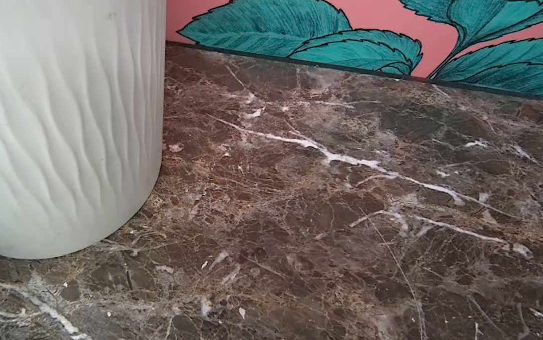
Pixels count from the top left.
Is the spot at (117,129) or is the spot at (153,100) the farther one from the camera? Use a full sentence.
Of the spot at (117,129) and the spot at (153,100), the one sitting further away is the spot at (153,100).
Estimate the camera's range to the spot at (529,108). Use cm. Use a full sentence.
The z-distance from the camera to the spot at (529,108) is 51 cm.
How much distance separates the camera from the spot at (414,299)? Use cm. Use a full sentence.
The distance from the camera to the spot at (414,299) is 32 cm.
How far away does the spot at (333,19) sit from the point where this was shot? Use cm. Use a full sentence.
The depth of the spot at (333,19) is 49 cm.
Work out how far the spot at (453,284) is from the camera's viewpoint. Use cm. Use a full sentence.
The spot at (453,284) lies at roughly 34 cm from the camera.
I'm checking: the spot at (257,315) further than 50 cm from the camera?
No
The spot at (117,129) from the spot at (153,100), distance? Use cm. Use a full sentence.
Measured in 3D, the distance from the spot at (117,129) to the spot at (153,100) is 4 cm.
